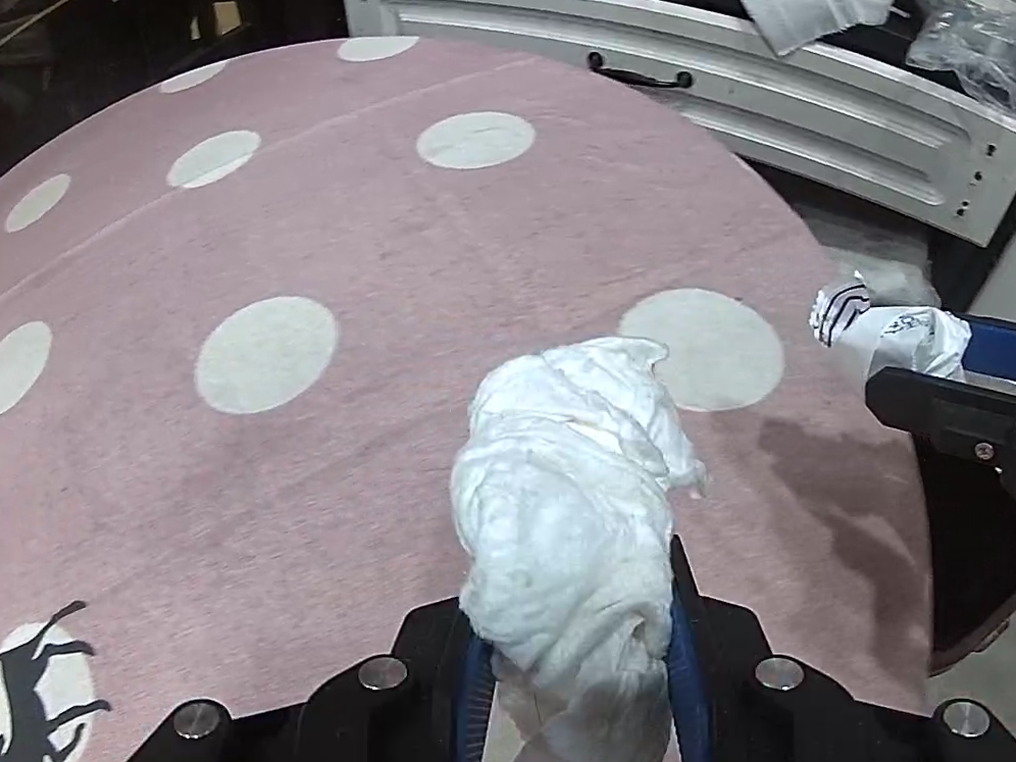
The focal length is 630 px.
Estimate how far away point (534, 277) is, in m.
0.28
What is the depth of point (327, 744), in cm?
6.1
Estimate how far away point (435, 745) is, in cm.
6.8
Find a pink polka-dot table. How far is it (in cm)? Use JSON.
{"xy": [225, 458], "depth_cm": 22.0}
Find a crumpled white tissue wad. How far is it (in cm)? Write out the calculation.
Location: (572, 519)
Edges: (467, 566), (671, 593)
Span in the image = sqrt((671 - 467)**2 + (593 - 566)**2) = 206 px
Physical span ~ 3.3 cm
Distance = focal length * physical span / span in the image = 630 * 3.3 / 206 = 10.1 cm
